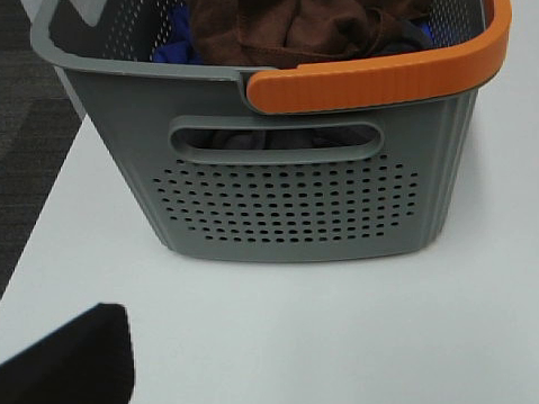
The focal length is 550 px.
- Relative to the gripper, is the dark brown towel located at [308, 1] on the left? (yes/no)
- yes
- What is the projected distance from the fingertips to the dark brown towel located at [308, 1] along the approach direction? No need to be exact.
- That'd be 15 inches.
